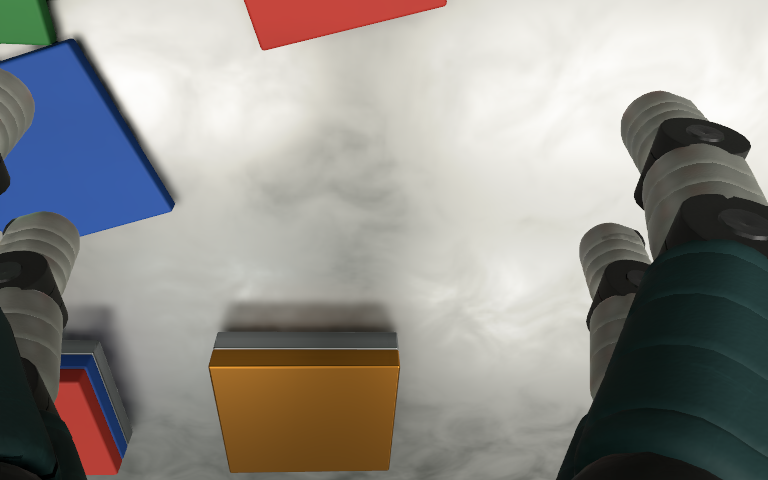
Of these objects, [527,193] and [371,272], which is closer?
[527,193]

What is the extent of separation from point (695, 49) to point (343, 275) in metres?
0.260

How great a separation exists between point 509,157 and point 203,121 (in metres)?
0.187

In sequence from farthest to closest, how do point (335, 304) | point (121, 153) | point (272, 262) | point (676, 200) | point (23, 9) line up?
point (335, 304), point (272, 262), point (121, 153), point (23, 9), point (676, 200)

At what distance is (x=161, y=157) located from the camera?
33.2 centimetres

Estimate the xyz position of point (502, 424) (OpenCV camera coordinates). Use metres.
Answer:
(0.111, 0.173, 0.512)

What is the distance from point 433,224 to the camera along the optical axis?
37.2 centimetres

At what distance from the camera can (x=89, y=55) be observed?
0.294 m

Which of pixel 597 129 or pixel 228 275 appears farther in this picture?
pixel 228 275

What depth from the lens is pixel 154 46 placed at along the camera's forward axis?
0.293 metres

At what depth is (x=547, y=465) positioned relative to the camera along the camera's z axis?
21.98 inches

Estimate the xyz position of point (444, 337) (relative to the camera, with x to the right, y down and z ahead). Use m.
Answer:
(0.049, 0.078, 0.438)

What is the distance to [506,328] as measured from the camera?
43.6 centimetres

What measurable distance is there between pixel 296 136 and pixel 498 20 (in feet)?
0.433

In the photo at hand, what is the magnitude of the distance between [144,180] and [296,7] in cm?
14.0

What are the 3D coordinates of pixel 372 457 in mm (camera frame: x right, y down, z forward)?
(-10, 188, 471)

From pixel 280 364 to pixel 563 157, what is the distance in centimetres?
24.3

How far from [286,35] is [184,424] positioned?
1.195ft

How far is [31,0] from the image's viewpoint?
0.268 m

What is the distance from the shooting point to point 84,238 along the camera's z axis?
0.365 metres

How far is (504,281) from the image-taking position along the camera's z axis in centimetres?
40.6

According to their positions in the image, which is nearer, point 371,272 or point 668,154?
point 668,154

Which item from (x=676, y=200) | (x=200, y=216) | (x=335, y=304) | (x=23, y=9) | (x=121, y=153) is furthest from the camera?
(x=335, y=304)
